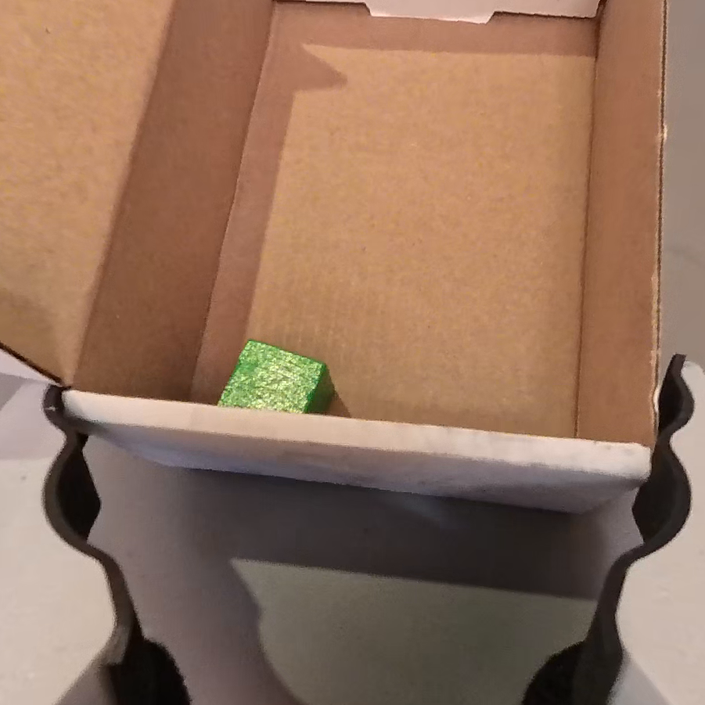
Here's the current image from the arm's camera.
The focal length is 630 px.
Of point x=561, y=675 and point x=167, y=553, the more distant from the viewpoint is point x=167, y=553.
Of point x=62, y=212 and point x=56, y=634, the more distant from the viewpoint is point x=62, y=212.
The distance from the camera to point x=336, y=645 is 0.14 m.
